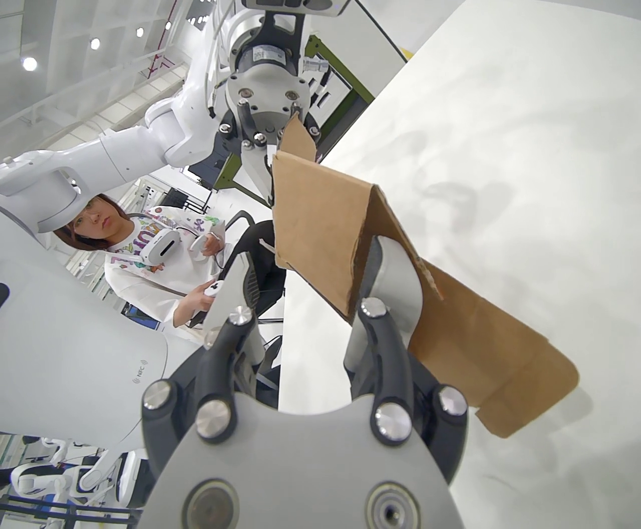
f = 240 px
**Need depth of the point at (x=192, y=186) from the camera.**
~195.1 inches

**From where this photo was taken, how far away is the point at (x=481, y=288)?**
~8.4 inches

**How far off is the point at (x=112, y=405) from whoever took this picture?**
~13.7 inches

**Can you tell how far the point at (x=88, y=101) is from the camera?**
~179.9 inches

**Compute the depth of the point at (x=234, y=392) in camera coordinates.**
~2.5 inches

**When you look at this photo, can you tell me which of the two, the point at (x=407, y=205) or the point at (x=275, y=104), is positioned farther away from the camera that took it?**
the point at (x=407, y=205)

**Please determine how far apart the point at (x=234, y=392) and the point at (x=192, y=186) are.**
~223.8 inches

